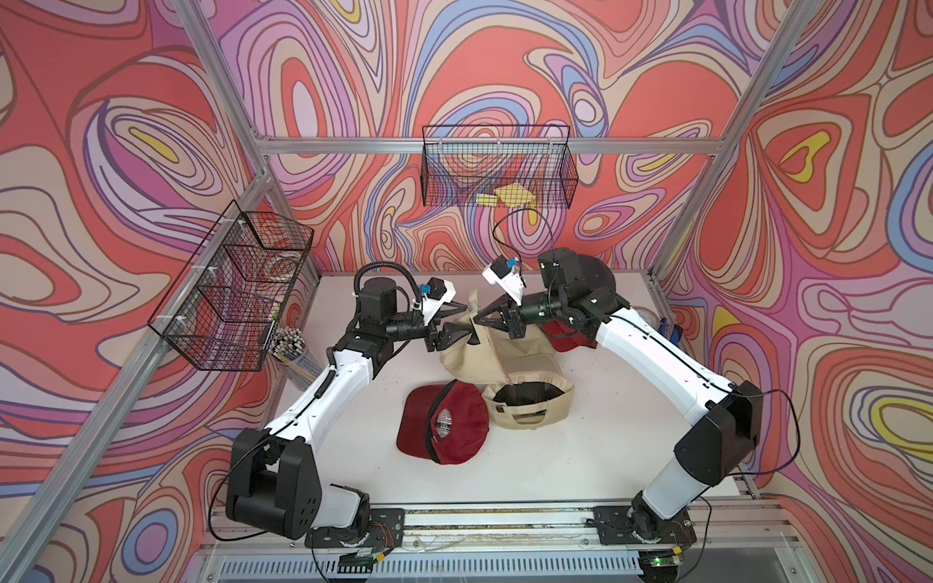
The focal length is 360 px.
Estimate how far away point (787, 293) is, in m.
0.745
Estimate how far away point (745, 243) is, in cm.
86.5
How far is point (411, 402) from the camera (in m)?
0.905
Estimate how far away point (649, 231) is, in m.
1.148
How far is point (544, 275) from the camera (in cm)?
62.9
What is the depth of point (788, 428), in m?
0.751
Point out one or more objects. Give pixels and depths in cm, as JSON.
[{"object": "dark red cap front", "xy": [448, 423], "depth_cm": 89.0}, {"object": "grey Colorado cap", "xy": [579, 272], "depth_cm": 60.7}]
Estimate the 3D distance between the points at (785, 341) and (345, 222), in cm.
116.8
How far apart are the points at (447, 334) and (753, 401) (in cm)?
46.4
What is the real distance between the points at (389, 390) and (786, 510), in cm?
94.4
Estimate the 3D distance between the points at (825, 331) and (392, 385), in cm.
94.3
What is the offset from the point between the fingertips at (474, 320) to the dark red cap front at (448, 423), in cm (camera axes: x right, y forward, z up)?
-6.2, 17.1, -26.4
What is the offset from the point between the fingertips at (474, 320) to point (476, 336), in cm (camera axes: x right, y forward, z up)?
0.5, 0.7, -3.3
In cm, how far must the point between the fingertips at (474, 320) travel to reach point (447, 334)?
7.3
